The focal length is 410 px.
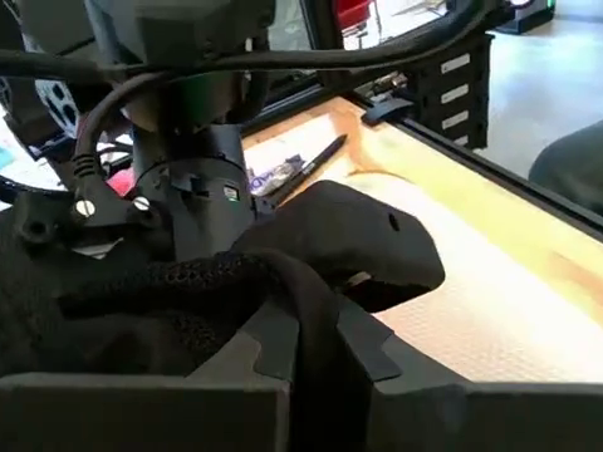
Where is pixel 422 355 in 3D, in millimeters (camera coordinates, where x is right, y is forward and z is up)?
(20, 68, -21)

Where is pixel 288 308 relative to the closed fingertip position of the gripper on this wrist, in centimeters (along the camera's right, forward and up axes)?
(-0.4, -2.5, 0.3)

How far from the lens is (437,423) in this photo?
4.1cm

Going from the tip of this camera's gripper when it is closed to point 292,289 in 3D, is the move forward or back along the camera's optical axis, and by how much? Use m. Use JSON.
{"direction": "back", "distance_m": 0.025}

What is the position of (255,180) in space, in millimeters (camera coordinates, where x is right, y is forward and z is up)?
(-51, 446, 50)

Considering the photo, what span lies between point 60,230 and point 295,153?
363 mm

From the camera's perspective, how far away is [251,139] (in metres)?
0.53

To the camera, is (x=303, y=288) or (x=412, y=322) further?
(x=412, y=322)

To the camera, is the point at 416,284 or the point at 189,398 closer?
the point at 189,398

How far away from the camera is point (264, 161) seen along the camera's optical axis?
1.563ft

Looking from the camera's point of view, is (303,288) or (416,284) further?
(416,284)

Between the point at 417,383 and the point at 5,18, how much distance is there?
0.47 m

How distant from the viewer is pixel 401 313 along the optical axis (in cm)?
27.0

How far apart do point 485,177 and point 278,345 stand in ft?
1.07

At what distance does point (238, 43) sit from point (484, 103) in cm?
58.2

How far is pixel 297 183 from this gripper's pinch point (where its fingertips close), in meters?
0.32

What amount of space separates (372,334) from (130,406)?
49 mm

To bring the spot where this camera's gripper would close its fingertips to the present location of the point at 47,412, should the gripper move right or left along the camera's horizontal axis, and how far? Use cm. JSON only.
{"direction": "left", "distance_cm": 2.2}

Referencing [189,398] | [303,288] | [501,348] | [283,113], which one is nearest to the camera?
[189,398]

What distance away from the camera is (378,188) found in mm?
375

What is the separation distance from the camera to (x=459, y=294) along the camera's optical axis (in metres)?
0.27

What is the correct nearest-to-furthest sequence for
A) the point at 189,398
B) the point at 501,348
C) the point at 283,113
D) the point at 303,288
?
the point at 189,398 < the point at 303,288 < the point at 501,348 < the point at 283,113

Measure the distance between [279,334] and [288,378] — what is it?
0.58 inches

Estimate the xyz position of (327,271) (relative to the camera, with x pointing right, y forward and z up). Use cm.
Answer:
(0.6, 10.2, -1.1)

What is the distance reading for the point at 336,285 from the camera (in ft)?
0.36

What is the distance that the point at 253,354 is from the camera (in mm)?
65

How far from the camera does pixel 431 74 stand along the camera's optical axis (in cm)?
56.4
